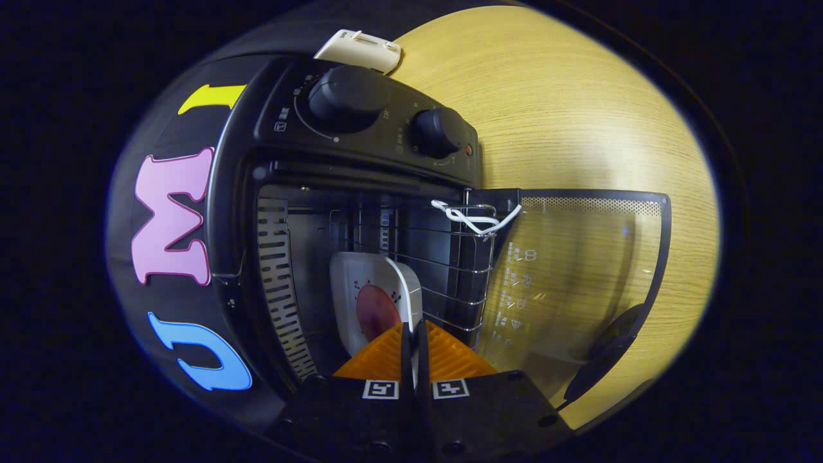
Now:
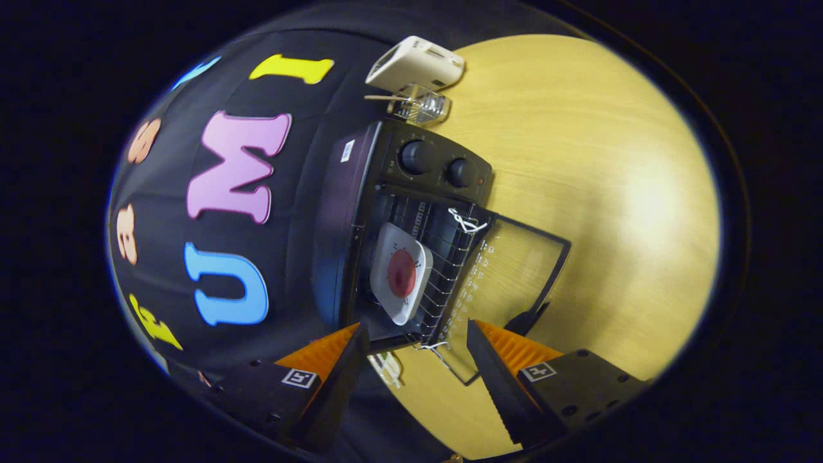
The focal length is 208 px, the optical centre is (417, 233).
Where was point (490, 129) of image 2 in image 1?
[452, 96]
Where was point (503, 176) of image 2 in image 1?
[495, 142]
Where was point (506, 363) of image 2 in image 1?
on the gripper
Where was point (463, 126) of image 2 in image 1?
hidden
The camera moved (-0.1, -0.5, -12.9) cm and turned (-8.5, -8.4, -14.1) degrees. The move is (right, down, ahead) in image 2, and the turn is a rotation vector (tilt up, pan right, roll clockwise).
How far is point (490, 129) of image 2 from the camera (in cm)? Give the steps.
Same point in image 1: (452, 96)
Lens distortion: too large to triangulate
Estimated depth ≈ 28.7 cm
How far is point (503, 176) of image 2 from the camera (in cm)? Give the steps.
Same point in image 1: (495, 142)
Lens distortion: too large to triangulate
Estimated depth ≈ 26.6 cm
